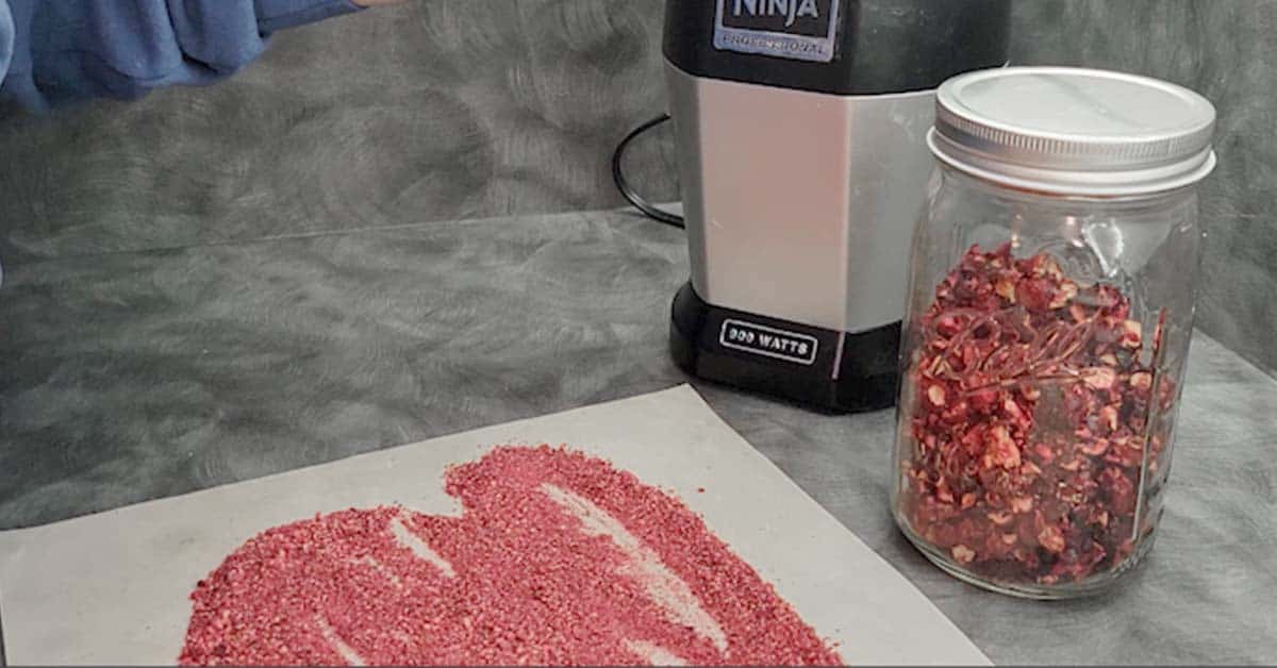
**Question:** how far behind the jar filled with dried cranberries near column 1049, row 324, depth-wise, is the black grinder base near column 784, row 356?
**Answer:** About 4.9 in

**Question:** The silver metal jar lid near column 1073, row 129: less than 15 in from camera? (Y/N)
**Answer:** N

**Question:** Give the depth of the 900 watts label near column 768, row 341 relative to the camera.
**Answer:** About 31.9 in

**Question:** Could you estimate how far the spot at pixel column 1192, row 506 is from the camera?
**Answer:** About 29.9 in

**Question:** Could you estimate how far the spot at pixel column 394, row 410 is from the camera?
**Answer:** About 32.1 in

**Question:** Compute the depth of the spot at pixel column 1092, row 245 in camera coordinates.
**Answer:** About 27.3 in

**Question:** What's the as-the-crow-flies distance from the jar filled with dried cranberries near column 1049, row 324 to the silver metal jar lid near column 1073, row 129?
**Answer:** About 2.6 in

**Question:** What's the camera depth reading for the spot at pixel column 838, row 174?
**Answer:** About 30.1 in

